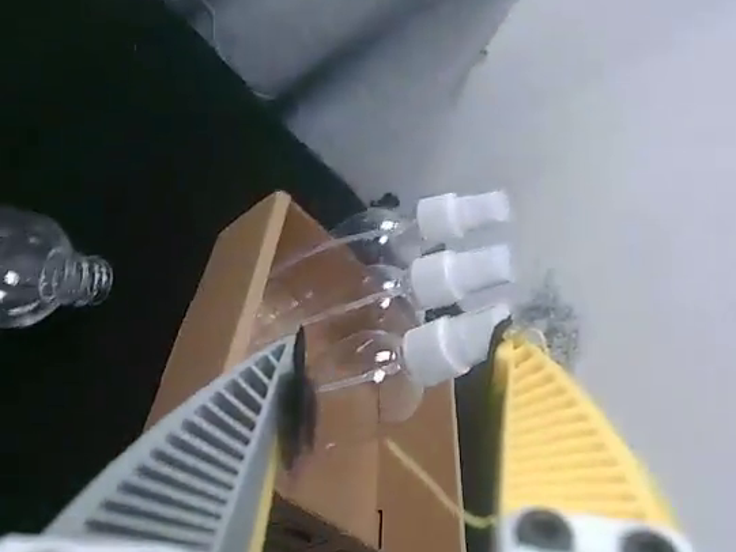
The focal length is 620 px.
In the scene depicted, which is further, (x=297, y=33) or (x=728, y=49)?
(x=728, y=49)

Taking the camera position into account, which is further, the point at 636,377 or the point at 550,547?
the point at 636,377

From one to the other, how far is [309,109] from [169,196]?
320mm

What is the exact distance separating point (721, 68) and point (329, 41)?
744mm

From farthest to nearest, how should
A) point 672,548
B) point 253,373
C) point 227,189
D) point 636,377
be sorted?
point 636,377 > point 227,189 > point 253,373 > point 672,548

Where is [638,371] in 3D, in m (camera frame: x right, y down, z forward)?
(0.399, 0.141, 0.917)

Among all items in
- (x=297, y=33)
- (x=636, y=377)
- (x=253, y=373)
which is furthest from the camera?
(x=636, y=377)

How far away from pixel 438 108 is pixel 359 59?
0.090 metres

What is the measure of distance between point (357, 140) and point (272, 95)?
95mm

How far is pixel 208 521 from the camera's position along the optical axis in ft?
0.272

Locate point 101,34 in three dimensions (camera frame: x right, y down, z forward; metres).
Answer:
(-0.149, -0.135, 0.343)

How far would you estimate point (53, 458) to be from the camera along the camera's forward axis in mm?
223

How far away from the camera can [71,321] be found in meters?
0.251

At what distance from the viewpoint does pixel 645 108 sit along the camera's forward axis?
1.068 meters

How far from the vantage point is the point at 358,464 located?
35.6cm

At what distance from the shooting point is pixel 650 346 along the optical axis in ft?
3.025

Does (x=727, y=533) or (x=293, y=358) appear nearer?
(x=293, y=358)

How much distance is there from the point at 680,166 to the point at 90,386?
3.276 feet

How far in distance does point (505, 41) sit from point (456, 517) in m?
1.185

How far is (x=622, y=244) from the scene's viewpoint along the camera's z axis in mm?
1028

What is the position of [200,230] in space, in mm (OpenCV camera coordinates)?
(-90, -25, 334)

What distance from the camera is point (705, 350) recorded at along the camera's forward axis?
0.866 m

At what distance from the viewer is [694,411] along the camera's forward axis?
33.06 inches
